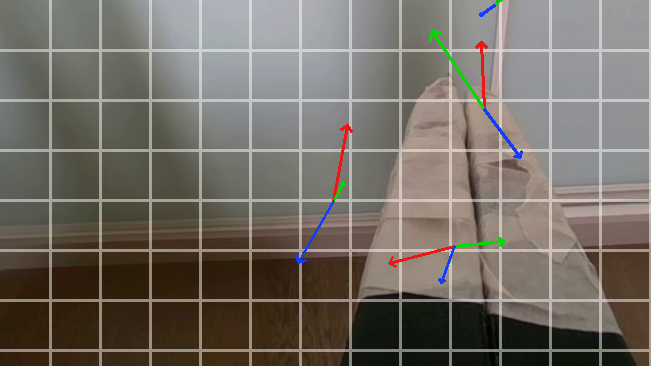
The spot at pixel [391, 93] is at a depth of 739 millimeters.
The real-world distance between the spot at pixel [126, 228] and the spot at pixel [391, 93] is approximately 474 millimeters.
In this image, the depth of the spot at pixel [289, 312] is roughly 902 millimeters.
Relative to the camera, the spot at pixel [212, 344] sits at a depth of 887 millimeters.
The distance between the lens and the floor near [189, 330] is 904 millimeters.
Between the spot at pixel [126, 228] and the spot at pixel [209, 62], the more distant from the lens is the spot at pixel [126, 228].
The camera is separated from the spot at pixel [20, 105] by 802 millimeters.
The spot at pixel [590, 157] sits 786 millimeters from the camera.
